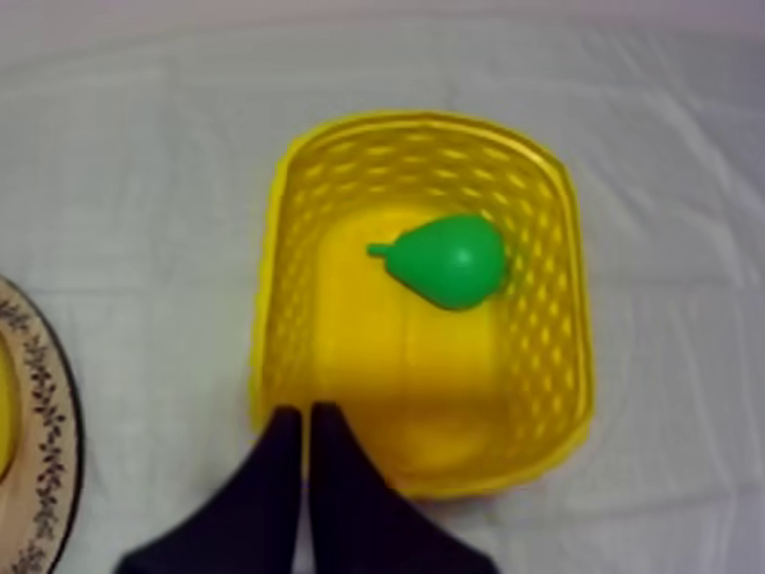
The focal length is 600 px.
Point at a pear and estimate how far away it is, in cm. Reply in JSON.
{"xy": [445, 258], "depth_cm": 37.3}
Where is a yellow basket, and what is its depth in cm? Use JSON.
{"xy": [458, 385], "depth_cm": 38.9}
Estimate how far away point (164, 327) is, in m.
0.405
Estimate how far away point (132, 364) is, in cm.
39.7
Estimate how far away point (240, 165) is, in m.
0.444
